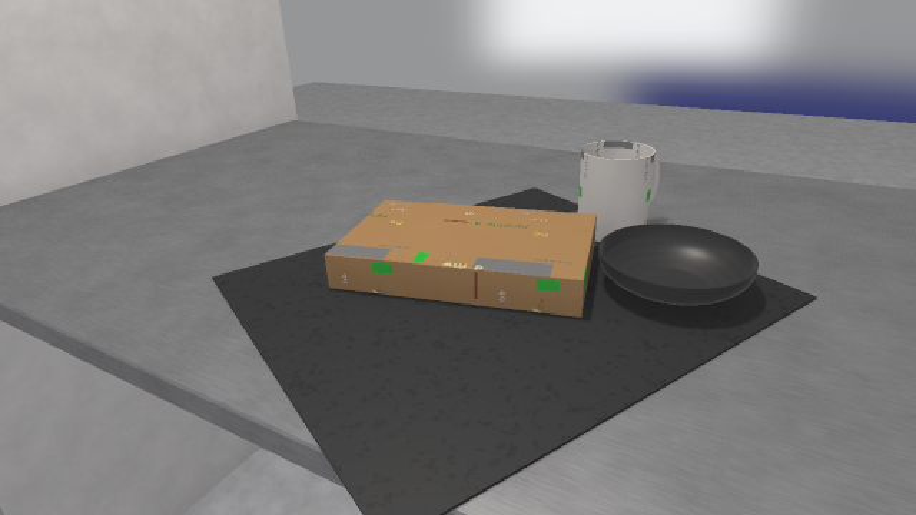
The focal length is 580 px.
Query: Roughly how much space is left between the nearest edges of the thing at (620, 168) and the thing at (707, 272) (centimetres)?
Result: 3 centimeters
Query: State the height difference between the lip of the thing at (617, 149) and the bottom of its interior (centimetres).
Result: 9 centimeters
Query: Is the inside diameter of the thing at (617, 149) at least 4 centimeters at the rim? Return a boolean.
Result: True
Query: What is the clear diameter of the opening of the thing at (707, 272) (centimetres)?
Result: 14 centimeters
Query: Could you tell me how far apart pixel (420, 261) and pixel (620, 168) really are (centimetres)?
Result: 24 centimeters
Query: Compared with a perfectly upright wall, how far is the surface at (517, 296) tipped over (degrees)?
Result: 0 deg
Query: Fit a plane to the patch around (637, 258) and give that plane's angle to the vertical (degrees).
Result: 64 deg
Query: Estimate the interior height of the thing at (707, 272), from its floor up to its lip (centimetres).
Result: 3 centimeters
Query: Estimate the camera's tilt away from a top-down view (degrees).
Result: 64 deg
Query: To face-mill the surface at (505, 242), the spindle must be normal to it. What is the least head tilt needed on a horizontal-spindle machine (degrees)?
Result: 90 deg
